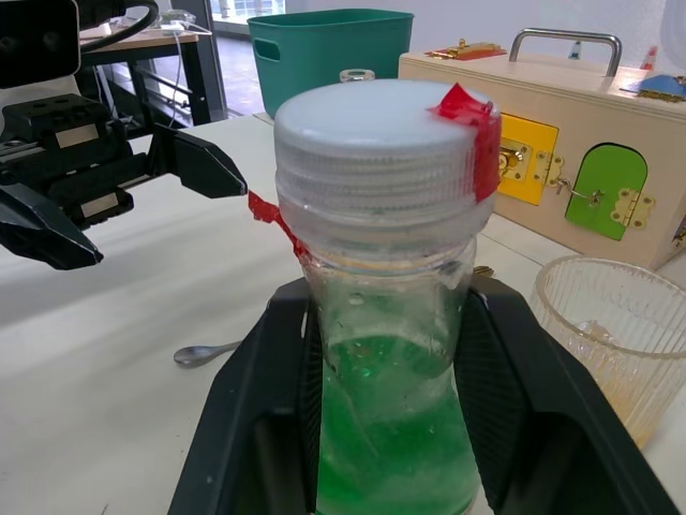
Does the camera see the surface at (68, 417) from a shorter distance than the surface at (531, 260)?
yes
What's the 3D distance the surface at (373, 420) to the surface at (68, 417) (meters)? Just the number.
0.227
distance camera the surface at (373, 420)
Use meters. Just the number.
0.087
Let me know the depth of the surface at (287, 185). Use meters. Just the number.
0.065
Find the depth of the surface at (140, 282). Use meters. Just the number.
0.337
Is the surface at (243, 298) less than 0.1 m out from the lens?
no
